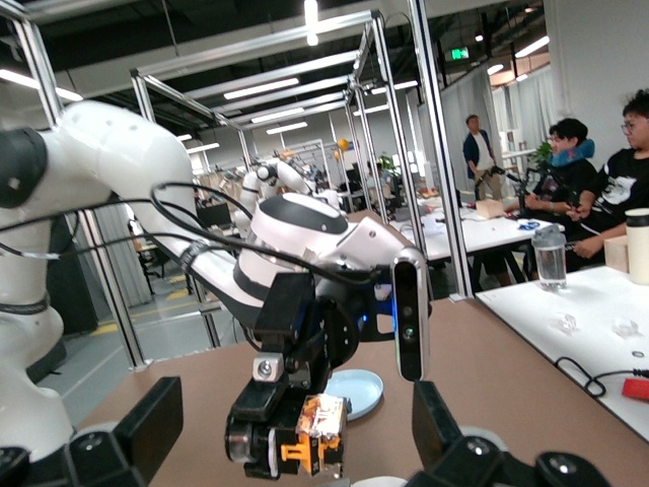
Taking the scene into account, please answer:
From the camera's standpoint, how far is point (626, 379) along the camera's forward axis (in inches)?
28.71

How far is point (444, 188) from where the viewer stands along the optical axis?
1.284 metres

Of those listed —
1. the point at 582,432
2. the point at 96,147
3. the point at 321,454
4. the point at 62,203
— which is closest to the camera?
the point at 321,454

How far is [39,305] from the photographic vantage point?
0.638m

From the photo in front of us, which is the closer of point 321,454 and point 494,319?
point 321,454

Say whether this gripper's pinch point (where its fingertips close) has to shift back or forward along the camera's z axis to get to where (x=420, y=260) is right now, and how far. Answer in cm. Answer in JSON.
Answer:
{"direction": "forward", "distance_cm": 16.7}

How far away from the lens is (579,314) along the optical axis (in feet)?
3.382

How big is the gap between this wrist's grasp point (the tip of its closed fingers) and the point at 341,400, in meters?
0.155

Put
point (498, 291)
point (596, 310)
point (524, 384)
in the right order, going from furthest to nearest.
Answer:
point (498, 291), point (596, 310), point (524, 384)

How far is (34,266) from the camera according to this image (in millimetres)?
594

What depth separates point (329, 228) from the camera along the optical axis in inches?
15.83

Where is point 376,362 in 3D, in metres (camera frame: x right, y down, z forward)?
(0.130, 0.306, 1.021)

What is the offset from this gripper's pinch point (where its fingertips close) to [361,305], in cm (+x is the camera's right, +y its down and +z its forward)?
(4.3, -0.2, 20.7)

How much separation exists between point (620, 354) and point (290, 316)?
84.8cm

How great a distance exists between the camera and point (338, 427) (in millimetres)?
277

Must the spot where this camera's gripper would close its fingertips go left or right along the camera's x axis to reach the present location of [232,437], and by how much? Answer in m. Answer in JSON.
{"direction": "left", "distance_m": 0.057}

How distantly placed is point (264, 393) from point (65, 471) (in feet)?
0.663

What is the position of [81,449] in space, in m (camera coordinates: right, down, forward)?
(-0.065, 0.054, 0.103)

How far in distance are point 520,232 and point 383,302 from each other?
196.3 cm

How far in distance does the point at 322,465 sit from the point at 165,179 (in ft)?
1.351

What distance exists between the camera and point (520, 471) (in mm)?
101

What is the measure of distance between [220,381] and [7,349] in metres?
0.610

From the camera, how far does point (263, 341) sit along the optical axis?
0.322 meters

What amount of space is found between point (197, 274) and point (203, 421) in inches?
23.22

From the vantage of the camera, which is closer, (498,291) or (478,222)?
(498,291)

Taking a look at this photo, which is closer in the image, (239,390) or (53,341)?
(53,341)

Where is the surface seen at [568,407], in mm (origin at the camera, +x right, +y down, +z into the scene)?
(440, 296, 708)
